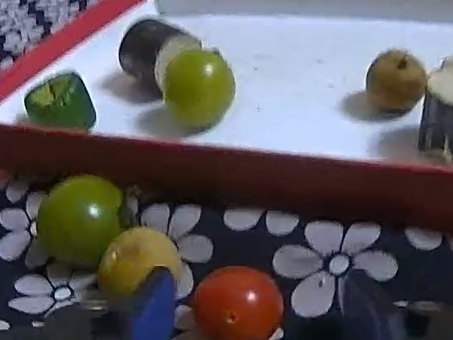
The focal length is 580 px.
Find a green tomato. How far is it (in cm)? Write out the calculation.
Position in the image: (81, 219)
Endpoints: (51, 258), (108, 180)
Apparent size = √((108 - 51)² + (258 - 180)²) = 97 px
True size ≈ 3.5 cm
Depth = focal length × true size / apparent size = 580 × 3.5 / 97 = 20.9 cm
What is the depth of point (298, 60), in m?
0.318
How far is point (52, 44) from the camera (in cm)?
30.4
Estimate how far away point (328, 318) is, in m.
0.168
